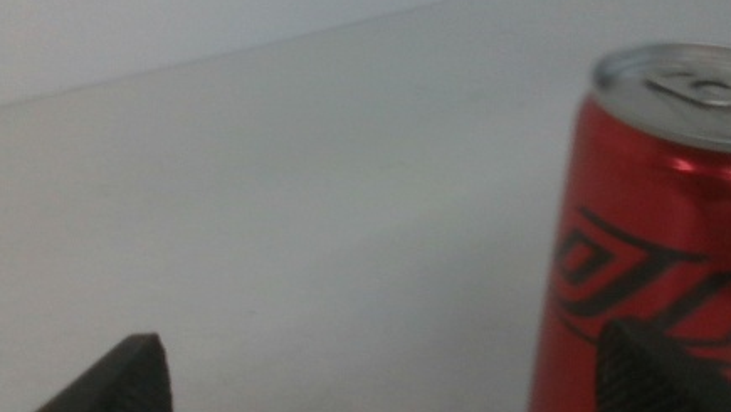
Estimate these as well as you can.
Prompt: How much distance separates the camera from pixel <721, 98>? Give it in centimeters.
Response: That's 16.8 centimeters.

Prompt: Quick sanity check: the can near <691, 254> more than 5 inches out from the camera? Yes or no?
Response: Yes

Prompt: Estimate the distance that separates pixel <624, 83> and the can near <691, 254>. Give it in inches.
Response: Roughly 1.7 inches in a straight line.

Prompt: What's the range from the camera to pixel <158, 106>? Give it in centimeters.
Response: Approximately 51.2 centimeters.

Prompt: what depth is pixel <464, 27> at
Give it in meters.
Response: The depth is 0.639 meters.

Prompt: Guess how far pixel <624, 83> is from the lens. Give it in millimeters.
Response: Somewhere near 177 millimeters.

